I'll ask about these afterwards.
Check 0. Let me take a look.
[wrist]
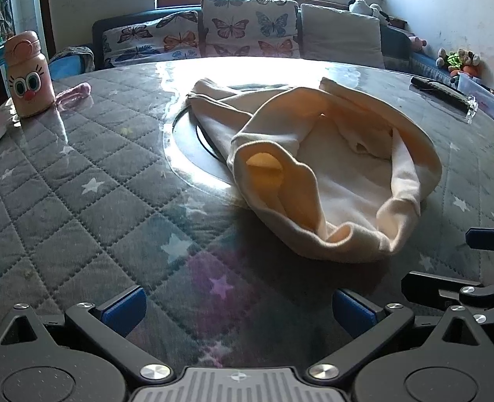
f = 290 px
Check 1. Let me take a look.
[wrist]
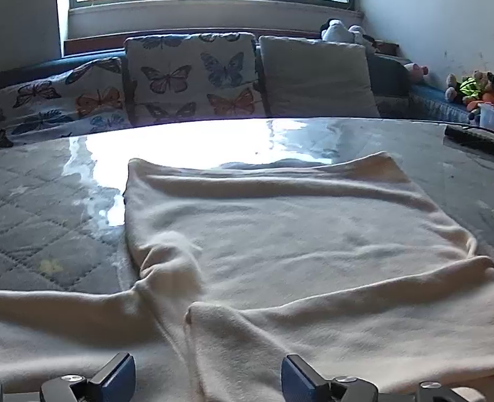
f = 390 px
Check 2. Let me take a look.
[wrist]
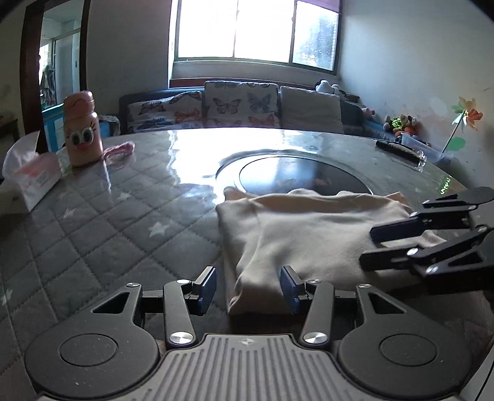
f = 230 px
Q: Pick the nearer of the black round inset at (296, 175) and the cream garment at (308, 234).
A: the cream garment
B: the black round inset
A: A
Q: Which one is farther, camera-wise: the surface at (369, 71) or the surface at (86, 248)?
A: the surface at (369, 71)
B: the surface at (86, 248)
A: A
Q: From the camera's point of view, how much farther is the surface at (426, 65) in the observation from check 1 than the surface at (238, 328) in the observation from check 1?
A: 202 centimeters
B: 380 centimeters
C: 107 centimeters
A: A
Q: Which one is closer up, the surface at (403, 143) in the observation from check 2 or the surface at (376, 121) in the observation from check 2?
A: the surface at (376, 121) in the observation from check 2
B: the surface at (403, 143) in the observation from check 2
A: B
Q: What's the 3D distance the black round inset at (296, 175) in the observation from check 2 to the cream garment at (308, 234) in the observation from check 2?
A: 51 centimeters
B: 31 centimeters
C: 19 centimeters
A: C
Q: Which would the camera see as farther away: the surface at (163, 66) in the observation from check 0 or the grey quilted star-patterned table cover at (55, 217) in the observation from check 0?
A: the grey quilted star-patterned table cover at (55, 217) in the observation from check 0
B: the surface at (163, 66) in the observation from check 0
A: B
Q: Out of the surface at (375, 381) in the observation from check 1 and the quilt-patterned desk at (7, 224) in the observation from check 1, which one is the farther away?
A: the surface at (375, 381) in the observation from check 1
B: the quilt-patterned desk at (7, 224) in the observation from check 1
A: B
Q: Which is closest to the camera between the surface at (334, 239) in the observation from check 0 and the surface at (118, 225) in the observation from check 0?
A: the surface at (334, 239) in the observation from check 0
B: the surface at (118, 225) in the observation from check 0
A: A
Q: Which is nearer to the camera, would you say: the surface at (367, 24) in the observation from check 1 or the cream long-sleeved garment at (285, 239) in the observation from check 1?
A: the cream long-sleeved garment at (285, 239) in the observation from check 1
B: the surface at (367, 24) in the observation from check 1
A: A
